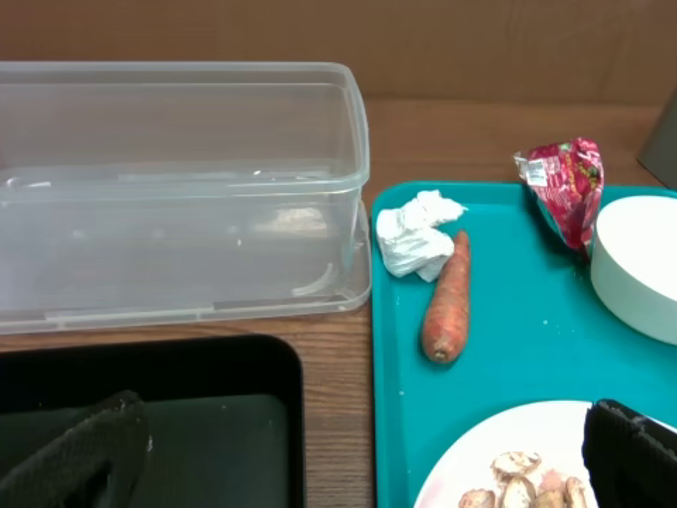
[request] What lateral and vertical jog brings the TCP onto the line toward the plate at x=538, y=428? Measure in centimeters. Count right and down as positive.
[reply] +8.8, +11.1
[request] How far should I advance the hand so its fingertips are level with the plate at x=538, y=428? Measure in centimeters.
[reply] 10.1
